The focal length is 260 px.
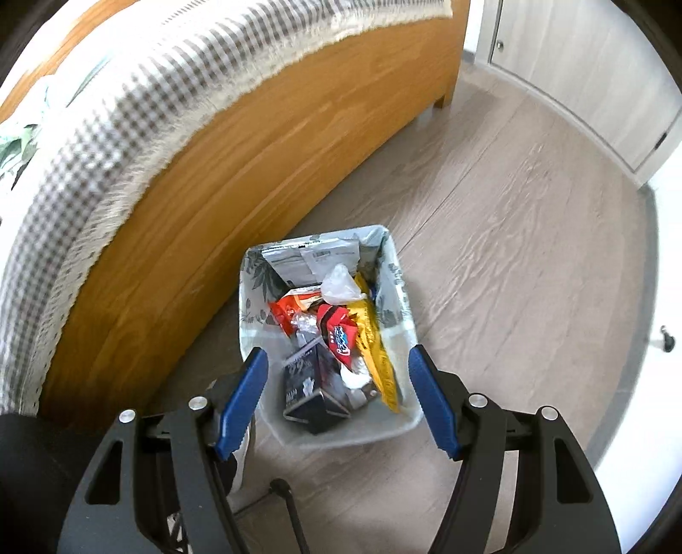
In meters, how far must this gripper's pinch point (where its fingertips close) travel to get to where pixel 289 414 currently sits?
0.21

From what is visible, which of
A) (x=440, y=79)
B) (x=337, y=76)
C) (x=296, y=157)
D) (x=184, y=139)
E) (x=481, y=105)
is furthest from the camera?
(x=481, y=105)

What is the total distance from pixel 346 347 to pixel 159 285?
0.28 metres

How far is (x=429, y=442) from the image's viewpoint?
405mm

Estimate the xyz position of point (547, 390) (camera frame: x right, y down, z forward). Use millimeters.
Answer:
(445, 230, 388)

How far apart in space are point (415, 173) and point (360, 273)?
333 millimetres

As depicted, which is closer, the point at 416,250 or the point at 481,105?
the point at 416,250

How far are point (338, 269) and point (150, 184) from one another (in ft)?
0.89

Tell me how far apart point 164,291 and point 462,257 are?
1.796 feet

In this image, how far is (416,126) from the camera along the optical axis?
2.070 ft

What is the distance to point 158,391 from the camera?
1.567 ft

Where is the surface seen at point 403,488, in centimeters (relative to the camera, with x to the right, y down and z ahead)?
(12.5, 39.9, 38.1)

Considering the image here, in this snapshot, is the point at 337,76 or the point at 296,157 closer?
the point at 337,76

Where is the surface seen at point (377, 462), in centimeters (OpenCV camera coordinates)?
(7.3, 33.9, 40.7)

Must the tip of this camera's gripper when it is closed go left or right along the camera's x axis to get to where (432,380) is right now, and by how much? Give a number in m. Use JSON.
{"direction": "right", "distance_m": 0.033}

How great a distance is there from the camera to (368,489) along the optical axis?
390 millimetres

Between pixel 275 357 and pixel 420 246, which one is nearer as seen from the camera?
pixel 275 357

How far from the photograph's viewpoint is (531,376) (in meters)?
0.41

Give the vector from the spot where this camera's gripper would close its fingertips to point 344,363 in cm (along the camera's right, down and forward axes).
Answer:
(0.7, 8.0, 24.0)

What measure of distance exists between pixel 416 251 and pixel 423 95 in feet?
1.34

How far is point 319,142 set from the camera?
14.87 inches

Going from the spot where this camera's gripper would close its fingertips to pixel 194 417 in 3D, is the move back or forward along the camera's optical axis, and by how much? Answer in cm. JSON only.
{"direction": "back", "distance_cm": 6.4}

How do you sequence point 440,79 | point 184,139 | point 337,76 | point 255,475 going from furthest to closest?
1. point 440,79
2. point 255,475
3. point 337,76
4. point 184,139

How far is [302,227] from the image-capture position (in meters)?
0.57

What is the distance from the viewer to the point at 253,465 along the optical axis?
1.400ft

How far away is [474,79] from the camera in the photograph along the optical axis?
2.299 ft

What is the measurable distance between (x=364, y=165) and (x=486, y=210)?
315mm
